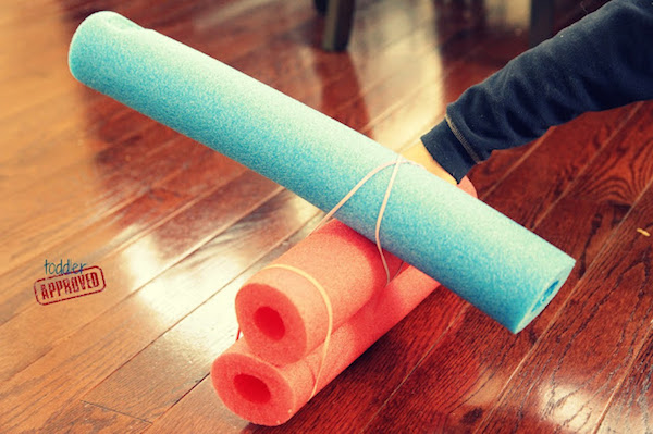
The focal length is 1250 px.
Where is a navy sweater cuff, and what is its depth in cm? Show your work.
Pixel: (447, 150)
Edge pixels: (431, 129), (465, 174)
Span in the image = sqrt((465 - 431)^2 + (174 - 129)^2) = 56 px
Real span ≈ 4.7 cm
Depth = focal length * real span / span in the image = 1250 * 4.7 / 56 = 104.9 cm
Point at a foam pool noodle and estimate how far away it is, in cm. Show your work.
Pixel: (325, 164)
Edge pixels: (77, 29), (556, 290)
Span in the image = sqrt((556 - 77)^2 + (290 - 29)^2) = 545 px
Real span ≈ 43.1 cm
Depth = focal length * real span / span in the image = 1250 * 43.1 / 545 = 98.9 cm
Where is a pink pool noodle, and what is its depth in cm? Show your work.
Pixel: (298, 377)
Edge pixels: (229, 408), (475, 195)
Span in the image = sqrt((475 - 229)^2 + (408 - 195)^2) = 325 px
Real span ≈ 25.2 cm
Depth = focal length * real span / span in the image = 1250 * 25.2 / 325 = 96.9 cm
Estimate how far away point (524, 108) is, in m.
1.03
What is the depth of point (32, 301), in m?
1.11
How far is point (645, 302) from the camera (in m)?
1.09
